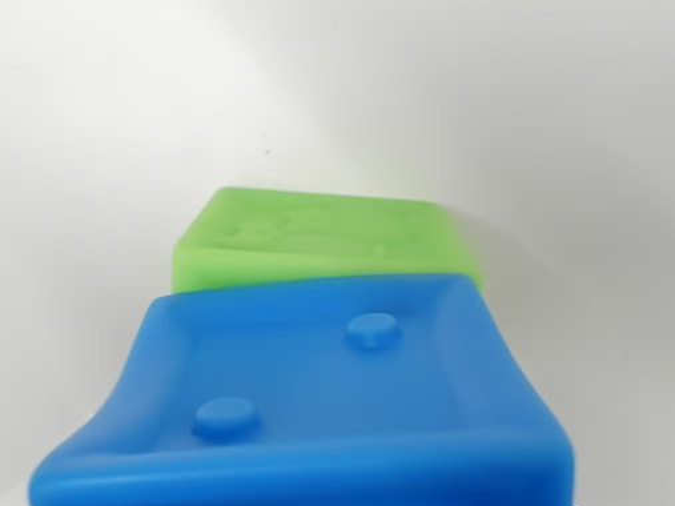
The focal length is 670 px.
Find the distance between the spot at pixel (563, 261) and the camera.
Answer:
0.166 metres
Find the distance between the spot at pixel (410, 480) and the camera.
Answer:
0.072 metres
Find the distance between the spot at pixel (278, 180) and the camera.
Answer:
0.160 metres
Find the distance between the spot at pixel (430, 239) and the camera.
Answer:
0.133 metres
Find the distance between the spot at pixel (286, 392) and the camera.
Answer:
0.086 metres
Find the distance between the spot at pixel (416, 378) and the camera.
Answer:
0.087 metres
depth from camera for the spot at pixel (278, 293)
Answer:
0.106 metres
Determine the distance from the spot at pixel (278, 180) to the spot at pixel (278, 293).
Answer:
0.059 metres
